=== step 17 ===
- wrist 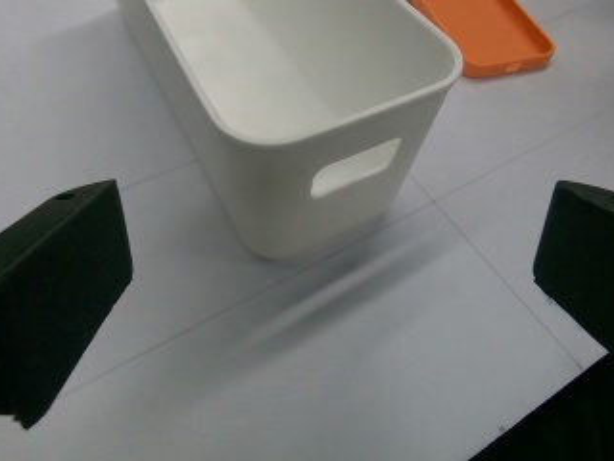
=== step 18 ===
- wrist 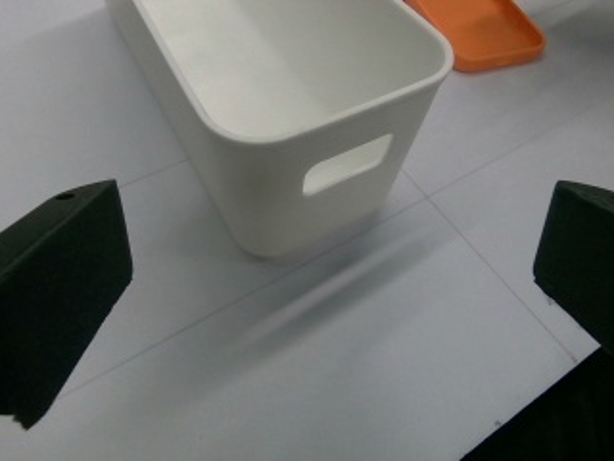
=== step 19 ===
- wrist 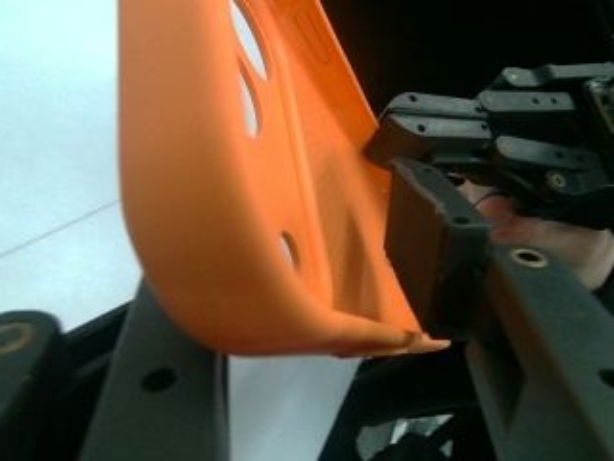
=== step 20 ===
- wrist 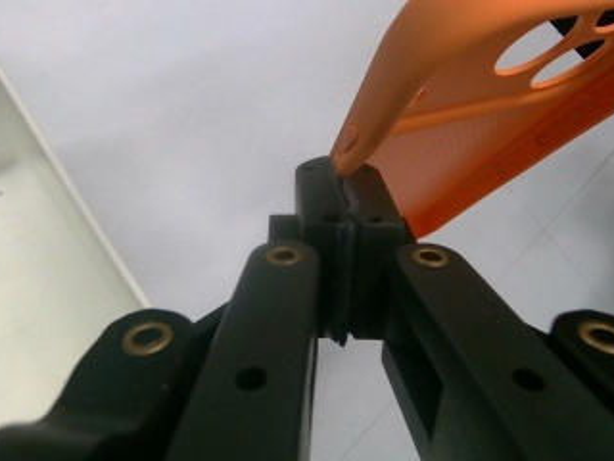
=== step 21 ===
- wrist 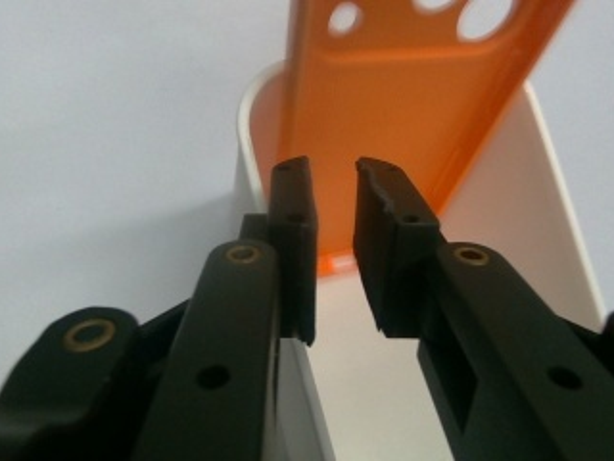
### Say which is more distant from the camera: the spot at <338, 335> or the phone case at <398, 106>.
the spot at <338, 335>

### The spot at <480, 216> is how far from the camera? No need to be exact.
165 mm

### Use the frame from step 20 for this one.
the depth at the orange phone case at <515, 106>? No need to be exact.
132 mm

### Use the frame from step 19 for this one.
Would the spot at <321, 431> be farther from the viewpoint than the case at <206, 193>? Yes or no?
yes

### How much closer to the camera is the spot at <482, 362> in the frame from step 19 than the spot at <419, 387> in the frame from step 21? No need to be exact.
118 mm

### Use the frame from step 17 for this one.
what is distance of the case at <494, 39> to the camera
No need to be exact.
314 mm

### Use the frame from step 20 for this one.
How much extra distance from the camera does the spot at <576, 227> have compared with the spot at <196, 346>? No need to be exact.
331 mm

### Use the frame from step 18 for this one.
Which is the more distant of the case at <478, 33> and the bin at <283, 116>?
the case

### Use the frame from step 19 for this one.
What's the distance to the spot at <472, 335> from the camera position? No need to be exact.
88 mm

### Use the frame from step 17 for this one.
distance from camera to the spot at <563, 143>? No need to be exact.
264 mm

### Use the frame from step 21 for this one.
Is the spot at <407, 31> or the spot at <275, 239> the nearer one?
the spot at <275, 239>

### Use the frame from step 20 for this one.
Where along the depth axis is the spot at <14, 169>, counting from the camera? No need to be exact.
243 mm

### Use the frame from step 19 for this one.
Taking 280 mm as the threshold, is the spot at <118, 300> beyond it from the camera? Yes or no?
no

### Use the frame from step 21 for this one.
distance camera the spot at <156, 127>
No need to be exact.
196 mm

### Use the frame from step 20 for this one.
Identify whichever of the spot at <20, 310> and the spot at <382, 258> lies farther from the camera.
the spot at <20, 310>

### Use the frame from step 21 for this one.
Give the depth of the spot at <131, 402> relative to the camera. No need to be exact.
61 mm

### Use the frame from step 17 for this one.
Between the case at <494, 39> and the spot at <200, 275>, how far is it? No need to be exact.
278 mm

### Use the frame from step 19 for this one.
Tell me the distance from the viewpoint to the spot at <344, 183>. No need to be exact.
129 mm

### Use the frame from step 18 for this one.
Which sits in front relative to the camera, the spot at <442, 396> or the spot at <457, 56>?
the spot at <442, 396>

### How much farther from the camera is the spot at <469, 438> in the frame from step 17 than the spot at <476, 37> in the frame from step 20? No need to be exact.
94 mm

